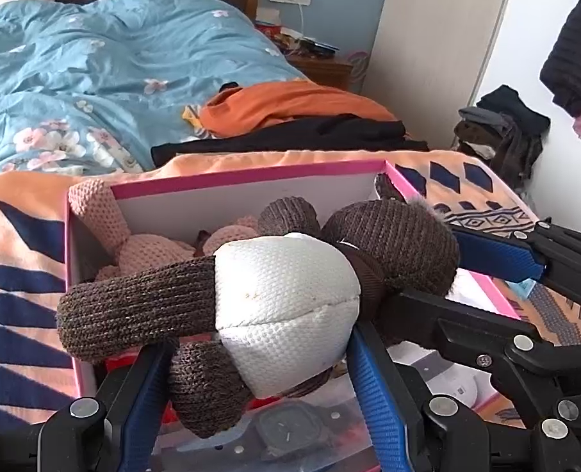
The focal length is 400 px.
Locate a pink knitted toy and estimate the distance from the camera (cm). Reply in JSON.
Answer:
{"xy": [134, 241], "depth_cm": 28.0}

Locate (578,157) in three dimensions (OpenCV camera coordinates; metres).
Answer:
(1.194, -0.317, 1.293)

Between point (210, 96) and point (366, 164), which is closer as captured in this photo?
point (366, 164)

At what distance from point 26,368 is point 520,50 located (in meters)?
1.956

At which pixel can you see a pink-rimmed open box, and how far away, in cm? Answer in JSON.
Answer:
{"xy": [224, 184], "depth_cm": 31.9}

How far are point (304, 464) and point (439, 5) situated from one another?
2.215 metres

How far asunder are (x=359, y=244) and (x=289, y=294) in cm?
4.3

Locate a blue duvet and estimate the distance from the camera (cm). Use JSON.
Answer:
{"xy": [38, 81], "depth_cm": 80.8}

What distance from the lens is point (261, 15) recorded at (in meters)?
1.945

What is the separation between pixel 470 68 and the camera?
1.701 metres

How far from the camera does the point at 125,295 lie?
3.86 inches

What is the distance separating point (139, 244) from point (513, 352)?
9.97 inches

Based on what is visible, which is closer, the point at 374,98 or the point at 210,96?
the point at 210,96

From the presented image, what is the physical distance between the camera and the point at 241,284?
0.101m

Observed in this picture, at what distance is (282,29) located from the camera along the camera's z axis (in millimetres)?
1991

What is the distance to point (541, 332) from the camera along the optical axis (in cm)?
39.6

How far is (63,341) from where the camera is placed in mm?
96

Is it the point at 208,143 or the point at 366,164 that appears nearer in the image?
the point at 366,164

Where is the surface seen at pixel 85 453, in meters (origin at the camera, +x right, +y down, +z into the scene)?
(-0.040, 0.043, 0.062)

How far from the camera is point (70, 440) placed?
0.201 ft
